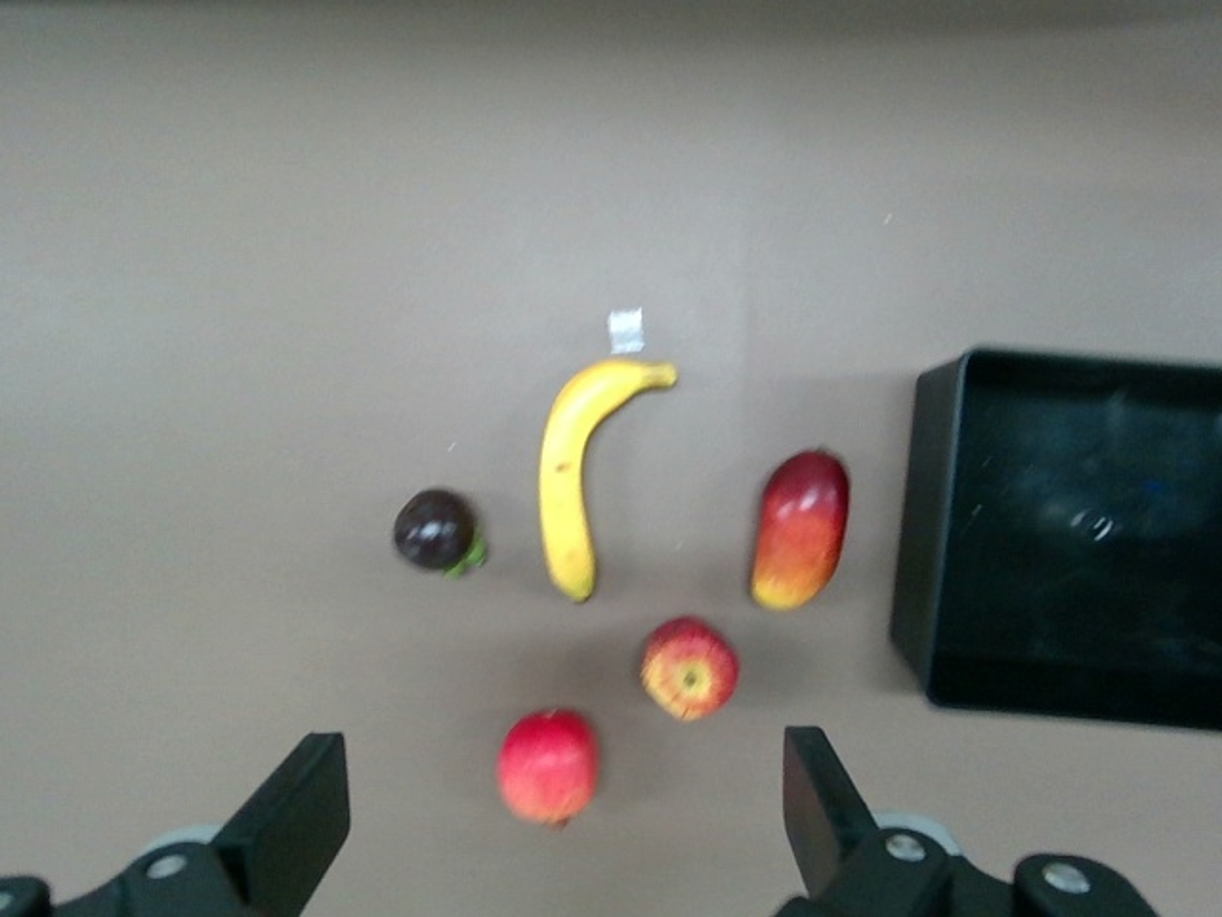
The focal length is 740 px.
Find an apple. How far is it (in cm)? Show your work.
Location: (690, 667)
Opposite edges: (653, 632), (724, 703)
Apparent size = √((724 − 653)² + (703 − 632)²) = 100 px
Actual size ≈ 7.3 cm
Distance = focal length × actual size ÷ apparent size = 740 × 7.3 ÷ 100 = 54.0 cm
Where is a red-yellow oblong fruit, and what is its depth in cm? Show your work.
Location: (804, 507)
Opposite edges: (791, 608), (812, 451)
Apparent size = √((812 − 791)² + (608 − 451)²) = 158 px
Actual size ≈ 11.6 cm
Distance = focal length × actual size ÷ apparent size = 740 × 11.6 ÷ 158 = 54.3 cm
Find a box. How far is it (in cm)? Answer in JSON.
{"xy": [1058, 572], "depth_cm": 57.5}
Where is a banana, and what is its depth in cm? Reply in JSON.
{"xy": [604, 386], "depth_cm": 54.6}
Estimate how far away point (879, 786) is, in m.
0.595
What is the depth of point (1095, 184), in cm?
55.1
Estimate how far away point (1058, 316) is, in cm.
56.1
